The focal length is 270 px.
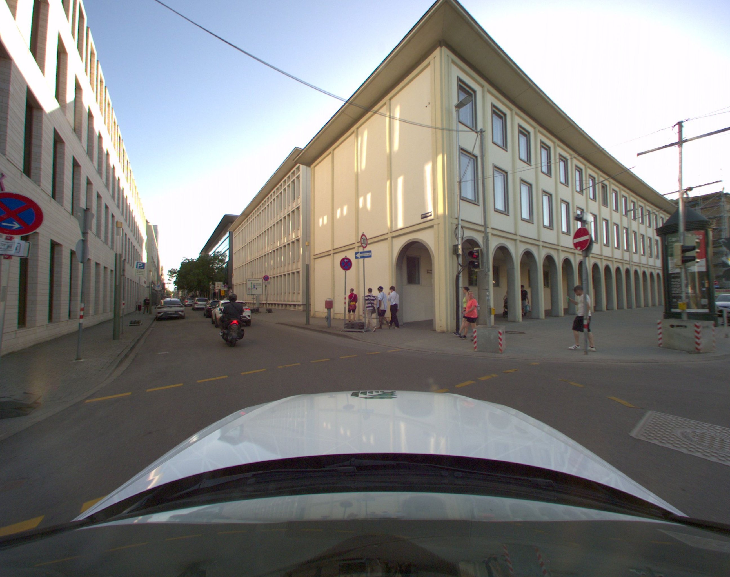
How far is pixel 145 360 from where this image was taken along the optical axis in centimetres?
707

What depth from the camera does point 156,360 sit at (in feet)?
23.0

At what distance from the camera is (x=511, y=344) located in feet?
25.9

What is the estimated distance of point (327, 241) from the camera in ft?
59.3

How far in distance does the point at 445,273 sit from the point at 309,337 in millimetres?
5763

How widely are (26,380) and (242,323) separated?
4.26 m

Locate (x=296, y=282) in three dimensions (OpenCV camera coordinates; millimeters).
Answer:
(-7430, -406, 27732)

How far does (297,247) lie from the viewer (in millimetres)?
27896

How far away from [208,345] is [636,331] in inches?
581

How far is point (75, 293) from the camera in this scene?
1275 cm

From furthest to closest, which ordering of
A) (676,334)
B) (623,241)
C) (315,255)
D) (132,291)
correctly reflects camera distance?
(132,291), (623,241), (315,255), (676,334)

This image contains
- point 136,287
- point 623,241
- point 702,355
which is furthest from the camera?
point 136,287

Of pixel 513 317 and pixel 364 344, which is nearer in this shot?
pixel 364 344

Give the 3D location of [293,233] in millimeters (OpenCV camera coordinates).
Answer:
(-8042, -5541, 28841)

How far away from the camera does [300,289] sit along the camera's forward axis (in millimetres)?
26602

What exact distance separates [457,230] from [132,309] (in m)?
38.7

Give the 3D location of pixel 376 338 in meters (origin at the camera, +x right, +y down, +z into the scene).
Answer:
(0.23, 1.84, 9.85)

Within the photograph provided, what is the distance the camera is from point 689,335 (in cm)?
702

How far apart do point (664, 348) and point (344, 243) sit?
1365 centimetres

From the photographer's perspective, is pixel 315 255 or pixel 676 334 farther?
pixel 315 255

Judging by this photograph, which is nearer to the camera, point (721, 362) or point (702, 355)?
point (721, 362)

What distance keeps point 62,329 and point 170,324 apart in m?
7.21

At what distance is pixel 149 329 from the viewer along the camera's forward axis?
1579 centimetres
